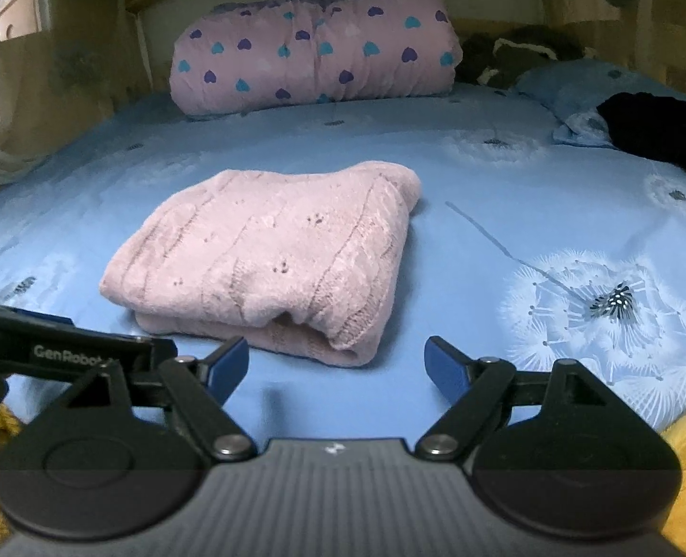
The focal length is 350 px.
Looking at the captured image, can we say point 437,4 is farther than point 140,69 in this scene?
No

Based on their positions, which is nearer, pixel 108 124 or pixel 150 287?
pixel 150 287

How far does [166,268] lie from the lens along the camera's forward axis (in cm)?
21.0

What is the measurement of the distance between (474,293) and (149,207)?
456 mm

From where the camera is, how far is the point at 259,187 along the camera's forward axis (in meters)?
0.288

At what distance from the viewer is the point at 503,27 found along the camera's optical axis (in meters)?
1.062

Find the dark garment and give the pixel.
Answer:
(660, 130)

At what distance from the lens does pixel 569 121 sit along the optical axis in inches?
20.97

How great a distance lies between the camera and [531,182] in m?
0.383

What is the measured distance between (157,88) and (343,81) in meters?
1.228

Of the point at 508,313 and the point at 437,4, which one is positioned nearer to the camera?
the point at 508,313

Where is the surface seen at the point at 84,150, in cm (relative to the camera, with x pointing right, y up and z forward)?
(-91.9, 44.2, 95.3)

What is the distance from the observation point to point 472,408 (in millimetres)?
71

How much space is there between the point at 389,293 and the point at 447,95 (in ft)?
3.128

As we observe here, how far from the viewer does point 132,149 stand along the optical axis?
0.853 m

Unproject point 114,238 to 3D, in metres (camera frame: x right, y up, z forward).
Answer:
(-0.296, 0.048, 0.390)

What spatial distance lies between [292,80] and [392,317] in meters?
0.882

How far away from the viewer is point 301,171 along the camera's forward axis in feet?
1.583
